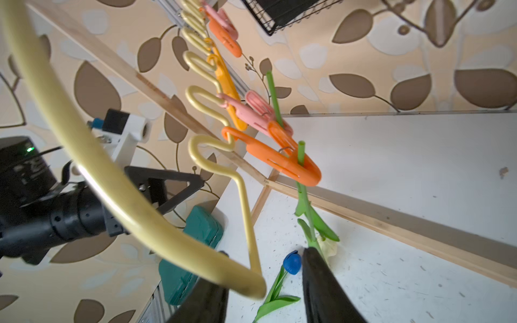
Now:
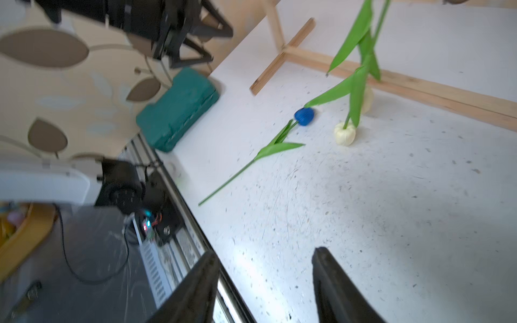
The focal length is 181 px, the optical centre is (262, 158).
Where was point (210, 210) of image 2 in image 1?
out of view
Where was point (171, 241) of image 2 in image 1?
out of view
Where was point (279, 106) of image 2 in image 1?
[272, 245]
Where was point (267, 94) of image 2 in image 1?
[261, 228]
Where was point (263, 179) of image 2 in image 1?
out of view
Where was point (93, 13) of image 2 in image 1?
moved
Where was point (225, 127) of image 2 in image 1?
hidden
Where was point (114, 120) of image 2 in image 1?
[141, 275]
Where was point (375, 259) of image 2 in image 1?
out of view
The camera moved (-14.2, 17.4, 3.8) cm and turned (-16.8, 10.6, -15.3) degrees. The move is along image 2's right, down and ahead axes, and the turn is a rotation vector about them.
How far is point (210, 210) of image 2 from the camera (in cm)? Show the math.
Match in image 1: out of view, so can't triangulate
Depth by eye ≈ 40.2 cm
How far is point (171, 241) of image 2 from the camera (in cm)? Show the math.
Match in image 1: out of view, so can't triangulate
Depth by eye ≈ 40.1 cm
